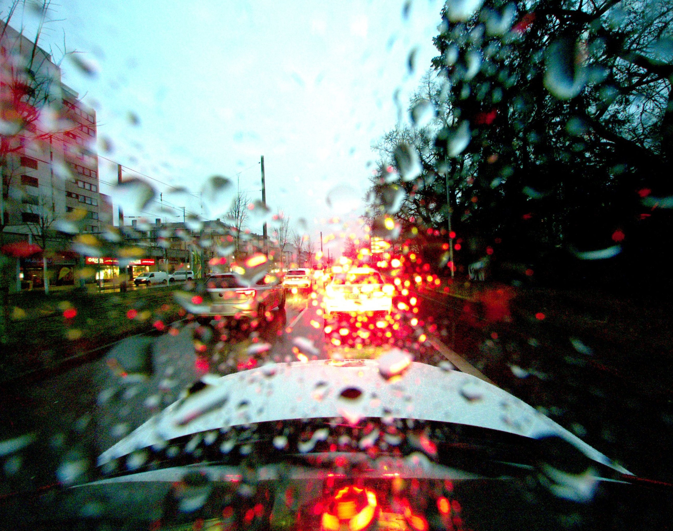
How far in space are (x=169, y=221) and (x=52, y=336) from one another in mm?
22154

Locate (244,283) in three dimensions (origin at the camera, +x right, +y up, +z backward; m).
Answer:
(-2.47, -0.49, -6.45)

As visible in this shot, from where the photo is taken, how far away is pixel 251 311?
6.35 metres

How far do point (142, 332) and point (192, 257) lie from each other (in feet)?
182

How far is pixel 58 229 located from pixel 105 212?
2829cm

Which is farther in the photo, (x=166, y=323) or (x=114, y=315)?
(x=114, y=315)

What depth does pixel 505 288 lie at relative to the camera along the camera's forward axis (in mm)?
7134

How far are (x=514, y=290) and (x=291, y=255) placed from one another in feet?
39.5

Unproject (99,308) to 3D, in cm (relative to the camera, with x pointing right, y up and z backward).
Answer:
(-963, -174, -1004)

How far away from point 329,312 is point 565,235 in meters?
6.61

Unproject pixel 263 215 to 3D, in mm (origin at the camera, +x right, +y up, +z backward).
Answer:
(-5971, 3697, -19477)

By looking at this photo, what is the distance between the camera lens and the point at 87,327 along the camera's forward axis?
6319mm

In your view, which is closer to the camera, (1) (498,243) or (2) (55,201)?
(1) (498,243)

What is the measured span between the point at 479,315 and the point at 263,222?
1629cm

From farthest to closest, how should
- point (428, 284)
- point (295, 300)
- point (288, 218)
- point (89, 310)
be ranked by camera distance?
point (288, 218) → point (295, 300) → point (428, 284) → point (89, 310)

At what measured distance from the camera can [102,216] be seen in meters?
60.4

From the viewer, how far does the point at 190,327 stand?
243 inches

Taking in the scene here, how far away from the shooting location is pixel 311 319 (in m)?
6.13

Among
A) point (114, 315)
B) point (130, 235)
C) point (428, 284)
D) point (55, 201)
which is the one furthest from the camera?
point (55, 201)

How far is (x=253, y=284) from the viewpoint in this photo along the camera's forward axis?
6619 millimetres

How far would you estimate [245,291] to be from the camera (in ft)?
20.9

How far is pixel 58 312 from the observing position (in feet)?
29.8

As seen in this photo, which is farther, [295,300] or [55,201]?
[55,201]
